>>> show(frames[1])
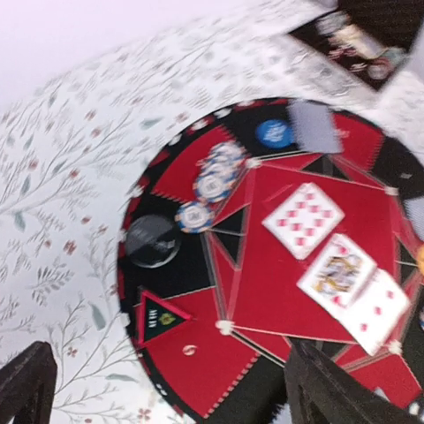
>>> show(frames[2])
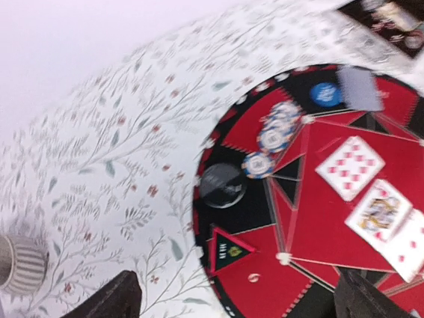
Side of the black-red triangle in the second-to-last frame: right.
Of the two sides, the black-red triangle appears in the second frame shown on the right.
